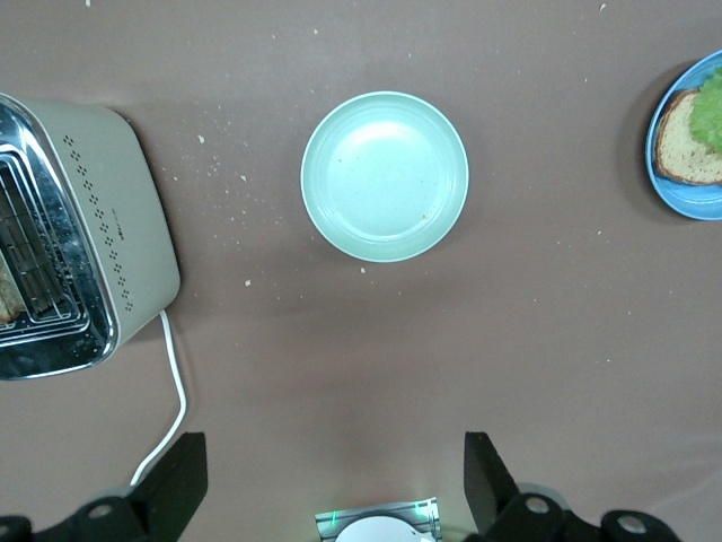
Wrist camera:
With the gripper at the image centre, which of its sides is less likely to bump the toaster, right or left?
Right

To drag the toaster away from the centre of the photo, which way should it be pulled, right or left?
Left

